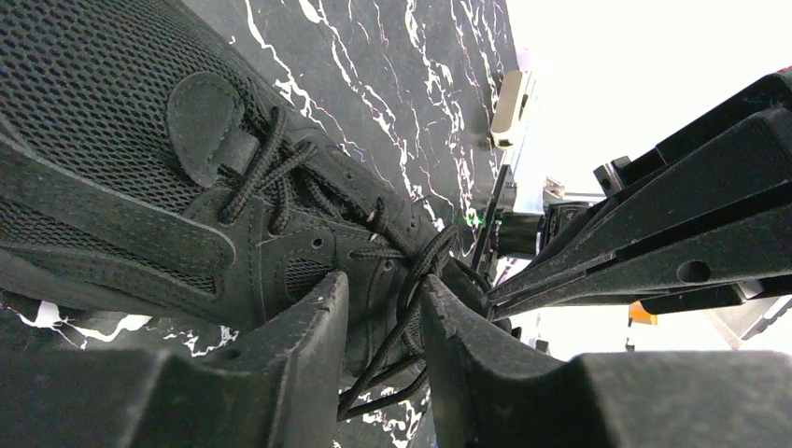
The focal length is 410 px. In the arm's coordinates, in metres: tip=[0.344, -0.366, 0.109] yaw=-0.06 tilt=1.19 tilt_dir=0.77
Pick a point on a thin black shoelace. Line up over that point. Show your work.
Thin black shoelace: at (278, 159)
Where the gripper would land: (382, 275)
Gap right in the picture: about -0.034 m
Gap up in the picture: about 0.042 m
Picture right, in the arm's axes = (cos(yaw), sin(yaw)) = (cos(-0.06), sin(-0.06)) = (0.998, -0.060)
Picture up, in the arm's axes = (-sin(yaw), cos(yaw)) = (0.060, 0.998)
Move = gap right * picture right + gap up * picture up = -0.034 * (0.998, -0.060) + 0.042 * (0.060, 0.998) = (-0.031, 0.044) m
Target = tip + move = (0.344, -0.366) + (-0.031, 0.044) = (0.313, -0.322) m
Distance to move = sqrt((-0.031)^2 + 0.044^2) = 0.054 m
Lined up before moving (within 0.02 m)? 0.054 >= 0.02, so no
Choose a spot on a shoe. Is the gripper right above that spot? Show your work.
Shoe: at (188, 204)
Where the gripper would land: (382, 275)
Gap right in the picture: about -0.061 m
Gap up in the picture: about 0.029 m
Picture right, in the arm's axes = (cos(yaw), sin(yaw)) = (cos(-0.06), sin(-0.06)) = (0.998, -0.060)
Picture up, in the arm's axes = (-sin(yaw), cos(yaw)) = (0.060, 0.998)
Move = gap right * picture right + gap up * picture up = -0.061 * (0.998, -0.060) + 0.029 * (0.060, 0.998) = (-0.059, 0.033) m
Target = tip + move = (0.344, -0.366) + (-0.059, 0.033) = (0.285, -0.333) m
Distance to move = sqrt((-0.059)^2 + 0.033^2) = 0.068 m
Lined up (within 0.02 m)? 0.068 >= 0.02, so no
